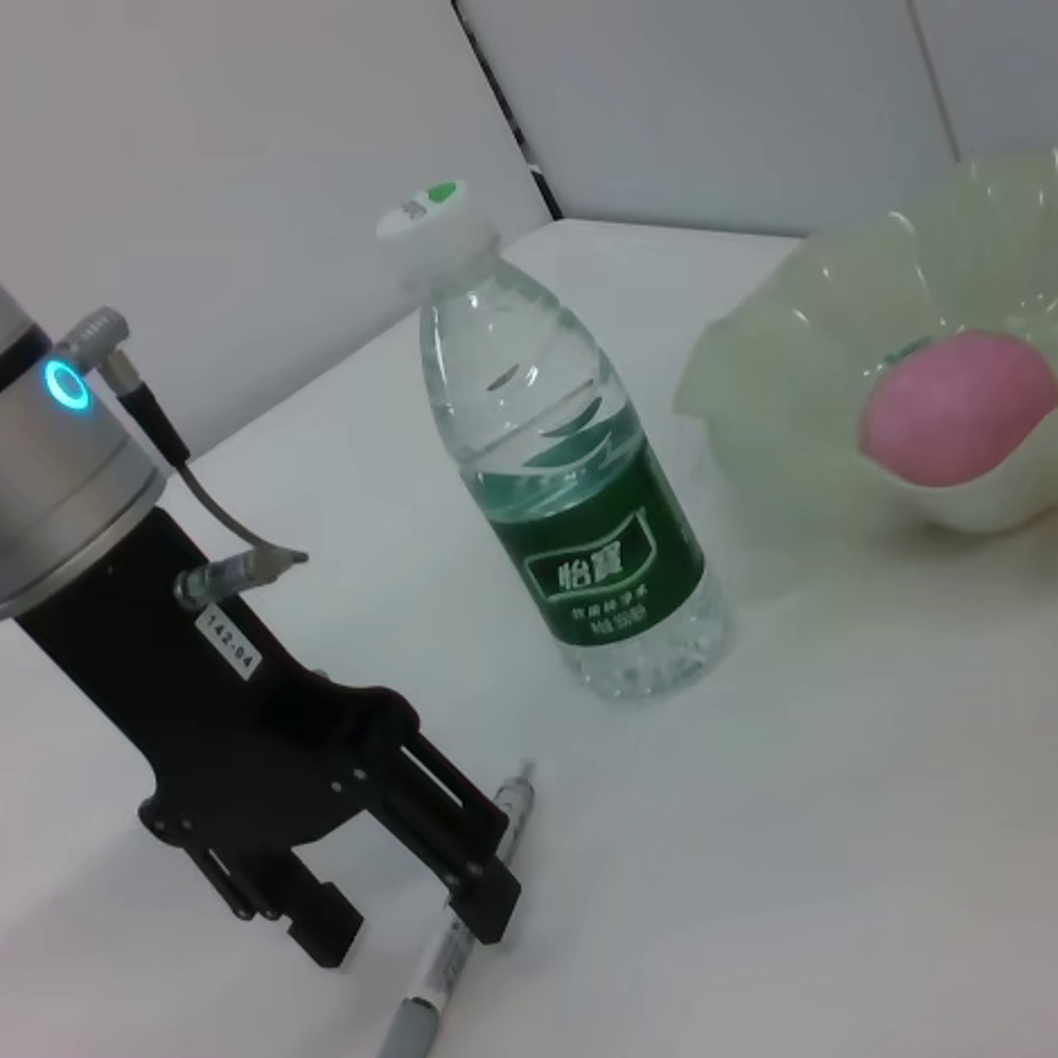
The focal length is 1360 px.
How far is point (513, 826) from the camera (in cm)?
43.1
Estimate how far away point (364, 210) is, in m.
0.890
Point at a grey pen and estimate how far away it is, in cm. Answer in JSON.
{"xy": [441, 971], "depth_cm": 39.2}
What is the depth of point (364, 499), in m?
0.703
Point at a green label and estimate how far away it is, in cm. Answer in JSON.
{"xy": [580, 519], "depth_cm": 42.1}
